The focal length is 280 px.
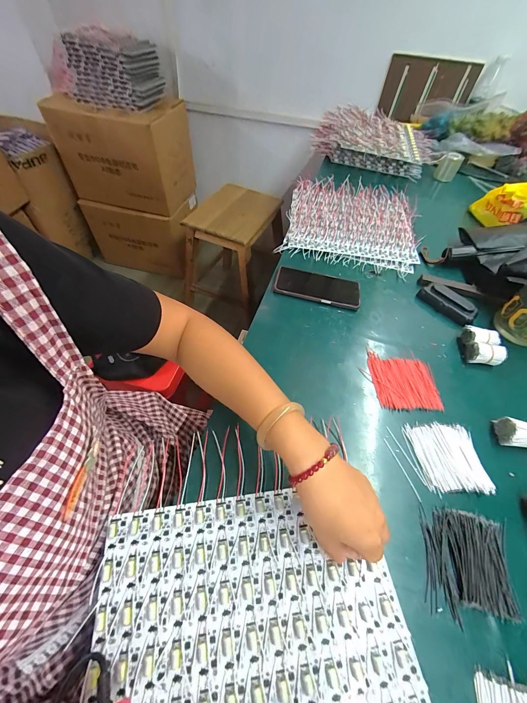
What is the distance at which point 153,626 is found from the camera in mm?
259

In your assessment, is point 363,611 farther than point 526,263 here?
No

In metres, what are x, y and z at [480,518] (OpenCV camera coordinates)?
(0.255, 0.197, 0.329)

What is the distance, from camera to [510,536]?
326mm

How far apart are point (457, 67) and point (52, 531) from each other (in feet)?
4.681

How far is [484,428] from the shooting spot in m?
0.409

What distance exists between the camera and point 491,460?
383 millimetres

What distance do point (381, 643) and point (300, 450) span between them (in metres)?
0.200

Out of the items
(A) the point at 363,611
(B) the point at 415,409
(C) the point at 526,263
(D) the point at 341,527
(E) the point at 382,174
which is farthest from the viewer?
(E) the point at 382,174

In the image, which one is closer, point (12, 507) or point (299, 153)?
point (12, 507)

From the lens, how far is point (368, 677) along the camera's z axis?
9.91 inches

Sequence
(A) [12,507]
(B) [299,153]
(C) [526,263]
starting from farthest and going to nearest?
(B) [299,153], (C) [526,263], (A) [12,507]

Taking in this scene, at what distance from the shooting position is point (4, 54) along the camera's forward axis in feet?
3.368

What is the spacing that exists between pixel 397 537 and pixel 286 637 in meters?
0.153

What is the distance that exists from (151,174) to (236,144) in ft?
1.317

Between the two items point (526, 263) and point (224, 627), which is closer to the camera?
point (224, 627)

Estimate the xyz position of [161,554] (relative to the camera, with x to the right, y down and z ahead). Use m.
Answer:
(-0.106, 0.210, 0.289)

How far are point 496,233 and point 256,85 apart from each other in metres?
0.998

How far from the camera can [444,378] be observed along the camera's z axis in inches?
17.69

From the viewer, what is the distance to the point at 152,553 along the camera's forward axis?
0.948 feet

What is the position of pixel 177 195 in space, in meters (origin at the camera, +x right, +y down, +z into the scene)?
(-0.409, -0.743, 1.325)

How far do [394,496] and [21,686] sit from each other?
0.466 m

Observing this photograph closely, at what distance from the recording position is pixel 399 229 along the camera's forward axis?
654 millimetres
